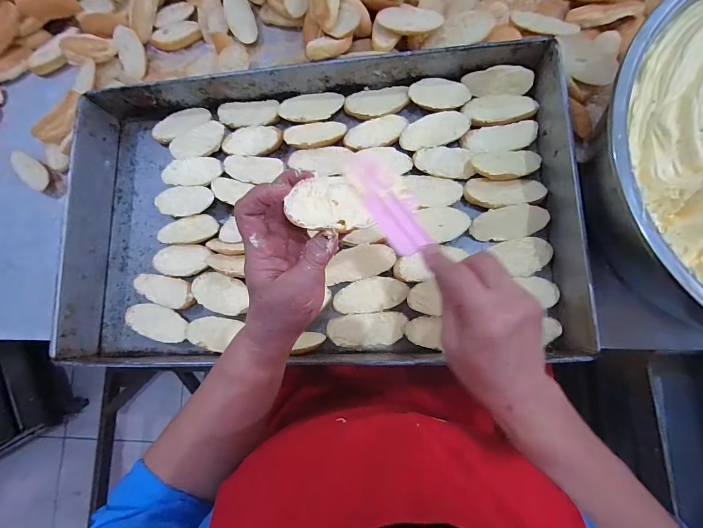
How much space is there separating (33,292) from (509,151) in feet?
2.326

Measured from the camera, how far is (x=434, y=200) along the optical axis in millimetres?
410

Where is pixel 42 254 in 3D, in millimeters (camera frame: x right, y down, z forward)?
(-473, -14, 500)

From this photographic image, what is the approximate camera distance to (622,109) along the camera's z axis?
0.281m

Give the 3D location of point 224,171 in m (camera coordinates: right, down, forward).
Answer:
(-0.176, -0.128, 0.451)

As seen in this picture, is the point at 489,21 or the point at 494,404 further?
the point at 489,21

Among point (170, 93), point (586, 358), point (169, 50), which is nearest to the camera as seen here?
point (586, 358)

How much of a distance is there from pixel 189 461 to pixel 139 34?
23.92 inches

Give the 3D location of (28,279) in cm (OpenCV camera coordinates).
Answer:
(-48.4, 2.3, 48.9)

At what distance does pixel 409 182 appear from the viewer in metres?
0.418

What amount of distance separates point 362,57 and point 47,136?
47.4 cm

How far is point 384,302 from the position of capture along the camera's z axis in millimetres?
399

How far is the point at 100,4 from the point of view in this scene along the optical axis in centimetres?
53.5

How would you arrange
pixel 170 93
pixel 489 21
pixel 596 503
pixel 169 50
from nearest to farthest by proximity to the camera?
pixel 596 503
pixel 489 21
pixel 170 93
pixel 169 50

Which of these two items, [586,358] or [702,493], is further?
[702,493]

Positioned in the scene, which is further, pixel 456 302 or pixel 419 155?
pixel 419 155

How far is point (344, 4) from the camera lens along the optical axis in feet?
1.345

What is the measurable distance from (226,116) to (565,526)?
54.5 centimetres

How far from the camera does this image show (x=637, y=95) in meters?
0.291

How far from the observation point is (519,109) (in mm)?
414

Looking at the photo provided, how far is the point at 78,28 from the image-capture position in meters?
0.541

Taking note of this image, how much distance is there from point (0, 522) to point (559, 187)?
2.010 metres

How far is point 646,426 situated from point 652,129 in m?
0.349
